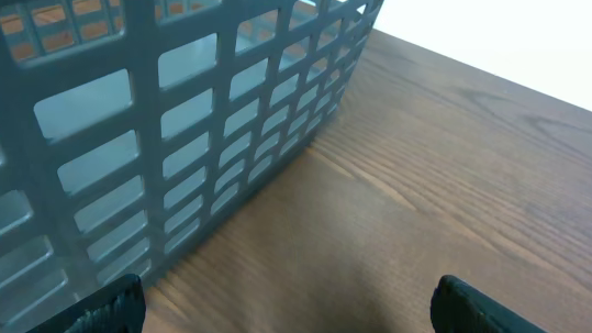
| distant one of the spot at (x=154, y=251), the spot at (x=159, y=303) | The spot at (x=159, y=303). |
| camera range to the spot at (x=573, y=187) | 37.8 cm. |
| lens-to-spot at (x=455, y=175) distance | 35.9 cm. |
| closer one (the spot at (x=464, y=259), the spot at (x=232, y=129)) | The spot at (x=232, y=129). |
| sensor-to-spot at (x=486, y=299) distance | 7.8 cm. |
